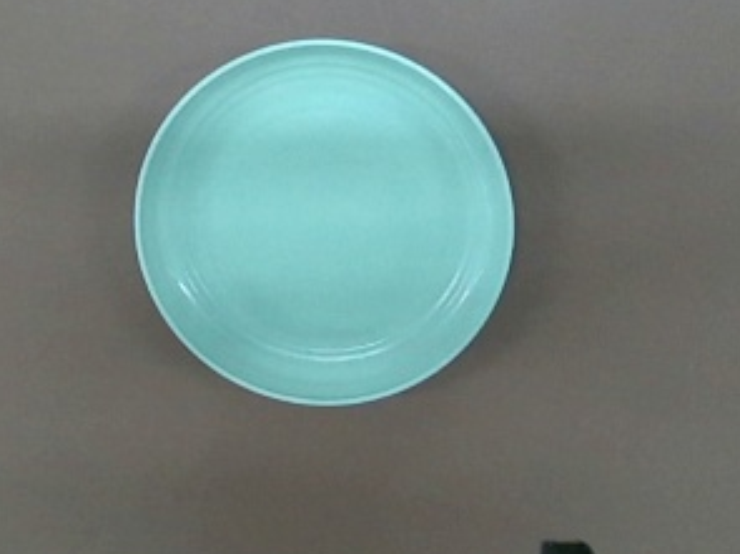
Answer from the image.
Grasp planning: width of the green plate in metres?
Maybe 0.196 m.
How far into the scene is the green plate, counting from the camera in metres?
It's 0.522 m away.
